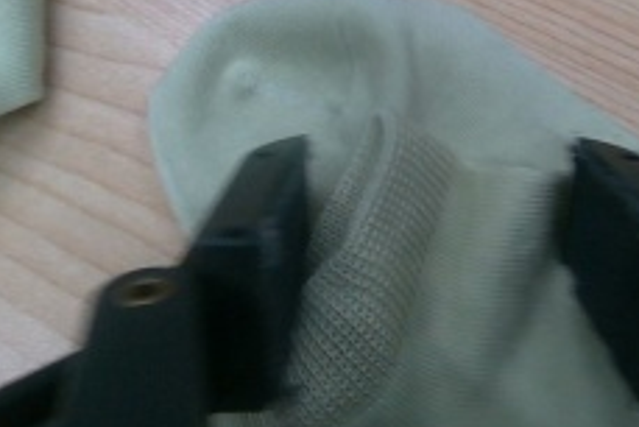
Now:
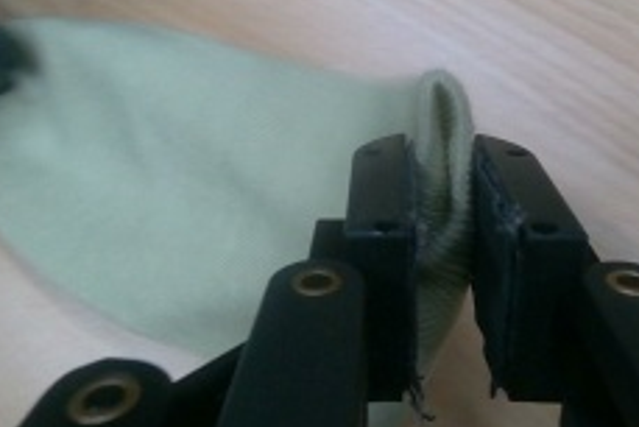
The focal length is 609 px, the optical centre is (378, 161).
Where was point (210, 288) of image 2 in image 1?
out of view
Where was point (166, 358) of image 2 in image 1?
out of view
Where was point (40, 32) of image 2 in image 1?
out of view
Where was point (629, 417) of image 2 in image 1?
on the gripper
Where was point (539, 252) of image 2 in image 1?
on the gripper
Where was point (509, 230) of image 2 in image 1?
on the gripper
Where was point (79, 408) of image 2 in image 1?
on the gripper
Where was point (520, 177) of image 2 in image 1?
on the gripper
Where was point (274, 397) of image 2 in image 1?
on the gripper
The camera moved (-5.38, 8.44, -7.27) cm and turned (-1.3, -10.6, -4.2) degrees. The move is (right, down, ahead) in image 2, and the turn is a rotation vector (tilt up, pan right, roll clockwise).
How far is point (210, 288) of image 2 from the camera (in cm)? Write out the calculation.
In image 1: out of view, so can't triangulate
Estimated depth: about 13.5 cm
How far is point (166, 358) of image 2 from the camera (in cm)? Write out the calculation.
In image 1: out of view, so can't triangulate
Estimated depth: about 13.8 cm
